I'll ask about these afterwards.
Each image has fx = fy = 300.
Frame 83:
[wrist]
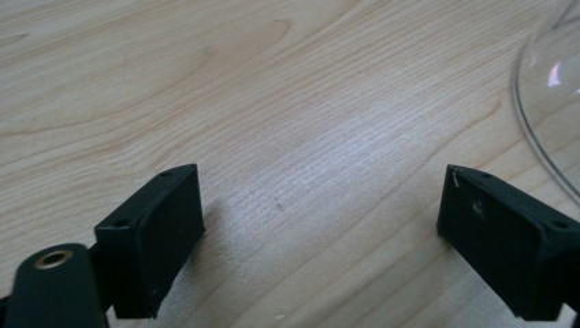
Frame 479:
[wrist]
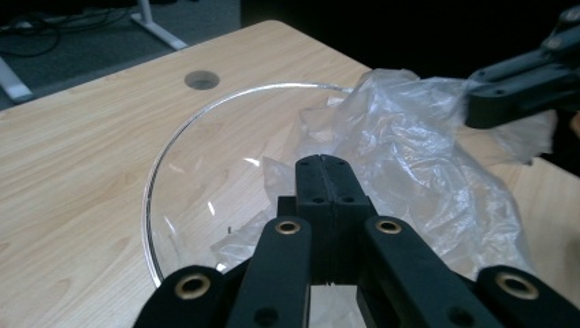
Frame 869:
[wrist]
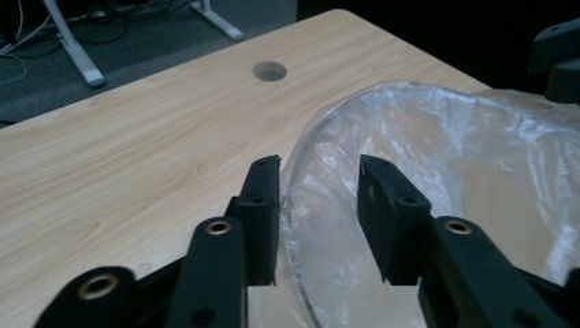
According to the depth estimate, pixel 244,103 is 0.383 metres from the camera.
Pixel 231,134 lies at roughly 0.346 metres from the camera.
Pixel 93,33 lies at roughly 1.610 metres from the camera.
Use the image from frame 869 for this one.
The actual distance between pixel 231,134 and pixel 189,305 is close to 0.307 metres.
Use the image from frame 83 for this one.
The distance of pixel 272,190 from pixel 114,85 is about 0.088 metres.
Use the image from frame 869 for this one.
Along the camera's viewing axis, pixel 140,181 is 0.298 metres out.
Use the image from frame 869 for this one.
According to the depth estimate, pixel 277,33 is 0.498 metres from the camera.
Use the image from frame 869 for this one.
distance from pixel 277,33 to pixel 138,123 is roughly 0.278 metres
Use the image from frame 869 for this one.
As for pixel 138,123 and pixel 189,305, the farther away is pixel 138,123.
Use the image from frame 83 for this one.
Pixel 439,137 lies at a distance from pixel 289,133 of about 0.060 metres.
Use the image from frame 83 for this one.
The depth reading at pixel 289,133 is 0.120 metres.
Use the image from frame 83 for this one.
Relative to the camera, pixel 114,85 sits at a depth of 0.132 metres.
